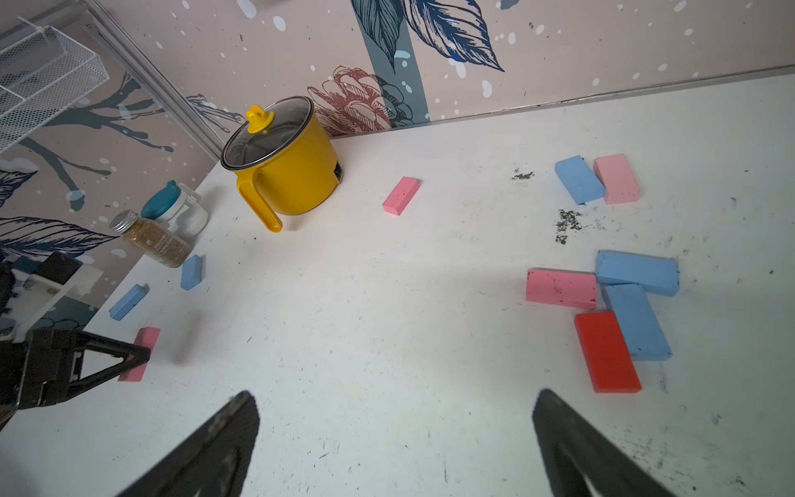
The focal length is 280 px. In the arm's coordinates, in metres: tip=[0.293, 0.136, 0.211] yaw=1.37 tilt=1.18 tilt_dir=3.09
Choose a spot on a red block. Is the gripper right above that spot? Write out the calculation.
Red block: at (611, 368)
Where the gripper would land: (473, 458)
Offset right in the picture ≈ 0.123 m
Offset up in the picture ≈ 0.055 m
Picture right, in the arm's axes = (cos(yaw), sin(yaw)) = (cos(1.37), sin(1.37)) = (0.199, 0.980)
Picture up, in the arm's axes = (-sin(yaw), cos(yaw)) = (-0.980, 0.199)
Move = offset right * picture right + offset up * picture up = 0.123 * (0.199, 0.980) + 0.055 * (-0.980, 0.199) = (-0.029, 0.131) m
New position = tip + move = (0.293, 0.136) + (-0.029, 0.131) = (0.264, 0.267) m
Length of the move = sqrt((-0.029)^2 + 0.131^2) = 0.134 m
Lined up (within 0.02 m)? 0.134 >= 0.02, so no
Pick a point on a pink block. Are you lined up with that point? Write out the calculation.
Pink block: at (611, 168)
Where the gripper would land: (473, 458)
Offset right in the picture ≈ 0.205 m
Offset up in the picture ≈ 0.256 m
Picture right, in the arm's axes = (cos(yaw), sin(yaw)) = (cos(1.37), sin(1.37)) = (0.199, 0.980)
Picture up, in the arm's axes = (-sin(yaw), cos(yaw)) = (-0.980, 0.199)
Move = offset right * picture right + offset up * picture up = 0.205 * (0.199, 0.980) + 0.256 * (-0.980, 0.199) = (-0.210, 0.252) m
New position = tip + move = (0.293, 0.136) + (-0.210, 0.252) = (0.083, 0.388) m
Length of the move = sqrt((-0.210)^2 + 0.252^2) = 0.328 m
Lined up (within 0.02 m)? 0.328 >= 0.02, so no
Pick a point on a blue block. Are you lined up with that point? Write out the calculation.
Blue block: at (619, 268)
Where the gripper would land: (473, 458)
Offset right in the picture ≈ 0.163 m
Offset up in the picture ≈ 0.136 m
Picture right, in the arm's axes = (cos(yaw), sin(yaw)) = (cos(1.37), sin(1.37)) = (0.199, 0.980)
Picture up, in the arm's axes = (-sin(yaw), cos(yaw)) = (-0.980, 0.199)
Move = offset right * picture right + offset up * picture up = 0.163 * (0.199, 0.980) + 0.136 * (-0.980, 0.199) = (-0.101, 0.187) m
New position = tip + move = (0.293, 0.136) + (-0.101, 0.187) = (0.192, 0.323) m
Length of the move = sqrt((-0.101)^2 + 0.187^2) = 0.213 m
Lined up (within 0.02 m)? 0.213 >= 0.02, so no
